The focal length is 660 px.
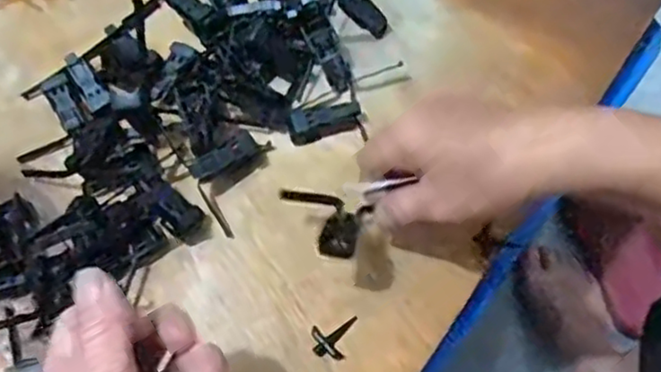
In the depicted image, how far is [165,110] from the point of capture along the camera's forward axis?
0.44 meters

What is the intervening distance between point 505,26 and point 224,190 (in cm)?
22.8

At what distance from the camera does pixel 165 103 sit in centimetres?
43.7

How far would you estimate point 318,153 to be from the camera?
44.0cm

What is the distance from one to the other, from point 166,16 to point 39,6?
0.318ft

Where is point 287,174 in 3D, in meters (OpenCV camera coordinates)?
(-0.028, -0.007, 0.434)

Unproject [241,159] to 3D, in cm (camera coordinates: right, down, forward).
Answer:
(-5.8, -1.7, 43.3)

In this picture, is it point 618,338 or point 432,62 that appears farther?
point 618,338

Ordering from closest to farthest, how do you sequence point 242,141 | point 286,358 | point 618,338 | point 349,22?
point 286,358 < point 242,141 < point 349,22 < point 618,338

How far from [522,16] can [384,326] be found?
242 mm

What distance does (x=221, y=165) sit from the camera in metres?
0.43

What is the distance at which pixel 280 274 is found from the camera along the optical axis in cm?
40.6

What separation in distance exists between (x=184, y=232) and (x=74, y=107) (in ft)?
0.38

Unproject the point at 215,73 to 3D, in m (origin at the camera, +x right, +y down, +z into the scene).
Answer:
(-0.076, -0.075, 0.443)

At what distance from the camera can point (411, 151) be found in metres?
0.33

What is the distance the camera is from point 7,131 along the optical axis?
433 mm

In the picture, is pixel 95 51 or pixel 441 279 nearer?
pixel 441 279

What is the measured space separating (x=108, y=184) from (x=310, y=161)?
0.13 metres

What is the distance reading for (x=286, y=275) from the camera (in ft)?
1.33

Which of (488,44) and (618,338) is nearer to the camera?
(488,44)

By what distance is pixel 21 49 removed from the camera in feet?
1.55

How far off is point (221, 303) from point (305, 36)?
18.3 cm

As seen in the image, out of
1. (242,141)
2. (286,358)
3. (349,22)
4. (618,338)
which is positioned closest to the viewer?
(286,358)
